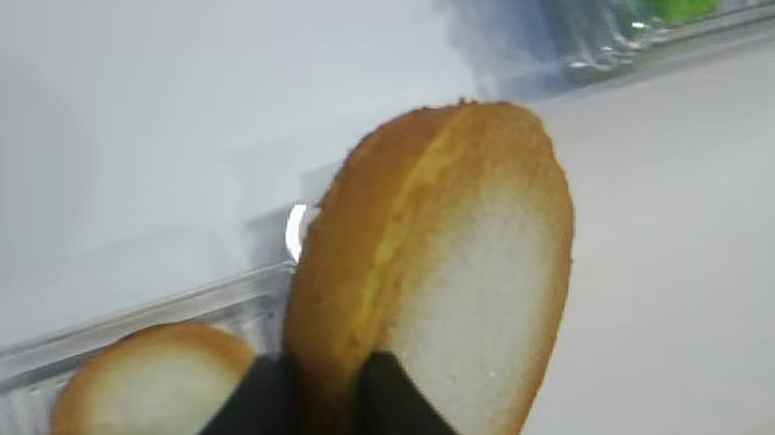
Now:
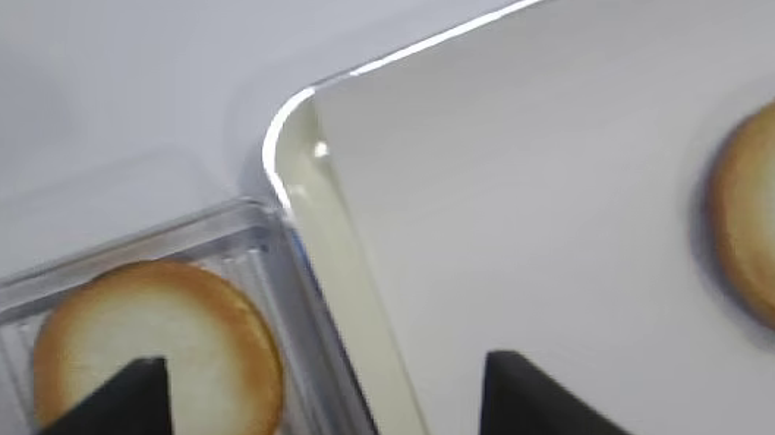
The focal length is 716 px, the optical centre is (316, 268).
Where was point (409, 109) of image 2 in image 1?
hidden
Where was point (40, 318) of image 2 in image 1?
[64, 377]
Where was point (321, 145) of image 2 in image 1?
hidden
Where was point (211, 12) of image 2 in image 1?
[229, 117]
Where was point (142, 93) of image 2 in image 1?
[167, 178]
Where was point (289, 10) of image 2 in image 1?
[293, 121]
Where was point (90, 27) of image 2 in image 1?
[123, 121]
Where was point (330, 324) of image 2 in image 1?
hidden
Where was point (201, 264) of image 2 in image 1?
[216, 327]
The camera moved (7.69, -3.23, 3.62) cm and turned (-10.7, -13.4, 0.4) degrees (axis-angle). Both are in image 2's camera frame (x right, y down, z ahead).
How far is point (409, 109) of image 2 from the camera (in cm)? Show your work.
Match in image 1: hidden, so can't triangulate
Depth by eye ≈ 28.4 cm
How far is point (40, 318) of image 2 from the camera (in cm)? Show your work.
Match in image 1: (64, 377)
Lens distortion: small
Corrected for the turn = (64, 377) rotated by (10.7, 13.4, -0.4) degrees = (243, 241)
Shift in x = 243 − 40 = 203 px
Pixels from centre = 243 − 316 = -73 px
Depth = (focal length × move right − pixels from centre × move ahead) / shift = (716 × 7.69 − (-73) × 3.62) / 203 = (5506.04 − (-264.26)) / 203 = 5770.3 / 203 = 28.4 cm
